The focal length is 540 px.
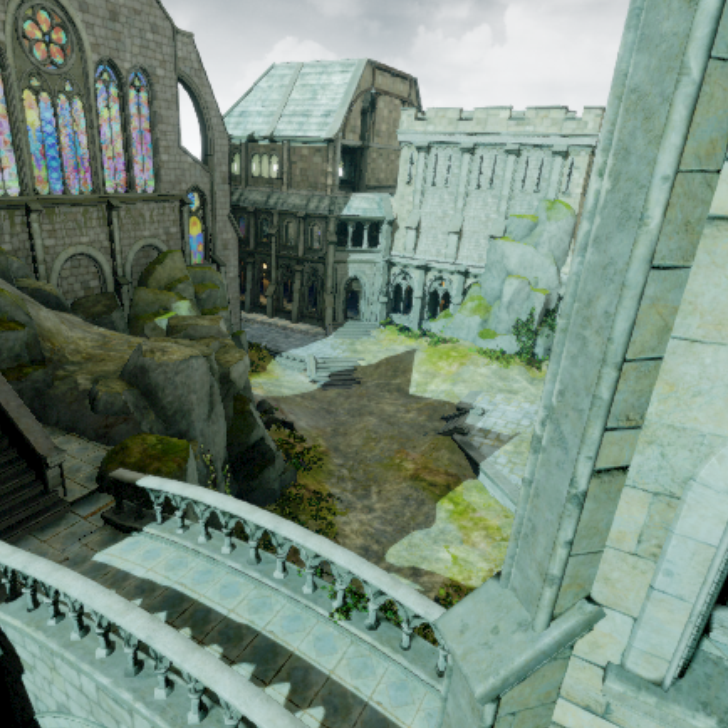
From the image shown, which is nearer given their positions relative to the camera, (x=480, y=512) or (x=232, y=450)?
(x=232, y=450)

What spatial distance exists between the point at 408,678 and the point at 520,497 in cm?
704

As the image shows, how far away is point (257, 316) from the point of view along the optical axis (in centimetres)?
4716

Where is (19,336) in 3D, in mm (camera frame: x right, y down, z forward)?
(-11400, -915, 16805)

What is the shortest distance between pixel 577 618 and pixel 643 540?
2.23 ft

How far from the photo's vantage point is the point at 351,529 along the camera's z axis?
22.7m

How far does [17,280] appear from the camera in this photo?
2390cm

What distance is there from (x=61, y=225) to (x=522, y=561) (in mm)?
30739

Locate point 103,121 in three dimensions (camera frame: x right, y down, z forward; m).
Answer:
(-17.63, -16.28, 35.34)

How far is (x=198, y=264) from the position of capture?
125ft

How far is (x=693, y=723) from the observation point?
134 inches

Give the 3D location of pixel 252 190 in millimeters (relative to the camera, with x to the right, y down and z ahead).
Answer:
(-9760, -14895, 46150)

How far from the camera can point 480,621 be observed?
3.93m

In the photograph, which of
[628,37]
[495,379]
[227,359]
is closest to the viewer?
[628,37]

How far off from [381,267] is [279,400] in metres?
17.2

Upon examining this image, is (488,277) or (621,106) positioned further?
(488,277)

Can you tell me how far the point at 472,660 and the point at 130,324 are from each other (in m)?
30.4

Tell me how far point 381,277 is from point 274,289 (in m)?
9.24

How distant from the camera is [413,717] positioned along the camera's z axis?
338 inches

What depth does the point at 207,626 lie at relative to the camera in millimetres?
9331

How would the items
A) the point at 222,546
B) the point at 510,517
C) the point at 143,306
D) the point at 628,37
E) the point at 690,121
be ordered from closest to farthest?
1. the point at 690,121
2. the point at 628,37
3. the point at 222,546
4. the point at 510,517
5. the point at 143,306

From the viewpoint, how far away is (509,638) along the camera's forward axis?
373cm

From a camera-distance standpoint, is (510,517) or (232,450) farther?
(510,517)
